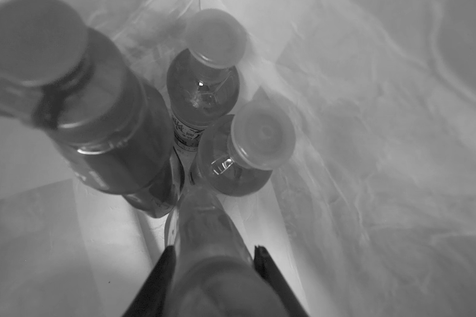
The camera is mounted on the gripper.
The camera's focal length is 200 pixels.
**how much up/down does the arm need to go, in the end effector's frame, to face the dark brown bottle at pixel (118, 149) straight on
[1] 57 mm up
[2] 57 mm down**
[1]

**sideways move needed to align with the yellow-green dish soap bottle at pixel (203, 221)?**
8 mm left

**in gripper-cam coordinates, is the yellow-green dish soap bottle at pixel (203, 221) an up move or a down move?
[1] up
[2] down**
[1]

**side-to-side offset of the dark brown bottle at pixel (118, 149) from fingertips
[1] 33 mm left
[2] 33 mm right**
[1]

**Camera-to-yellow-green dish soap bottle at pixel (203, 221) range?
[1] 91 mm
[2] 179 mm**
[1]

